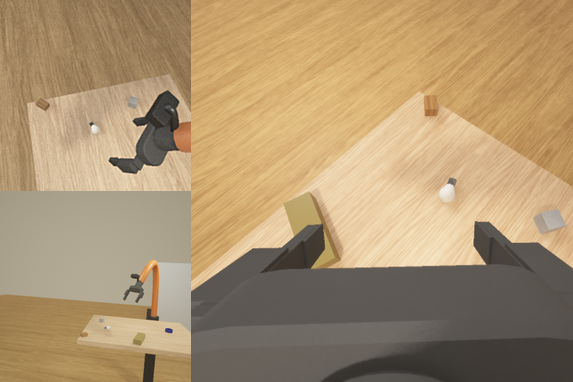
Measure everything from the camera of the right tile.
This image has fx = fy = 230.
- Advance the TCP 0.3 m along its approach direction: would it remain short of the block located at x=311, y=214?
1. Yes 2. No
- 2.
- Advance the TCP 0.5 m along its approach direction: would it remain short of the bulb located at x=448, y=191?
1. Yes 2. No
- 2.
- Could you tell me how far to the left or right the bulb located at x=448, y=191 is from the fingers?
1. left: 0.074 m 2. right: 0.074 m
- 2.
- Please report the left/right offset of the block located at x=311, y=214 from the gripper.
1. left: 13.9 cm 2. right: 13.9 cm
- 1.
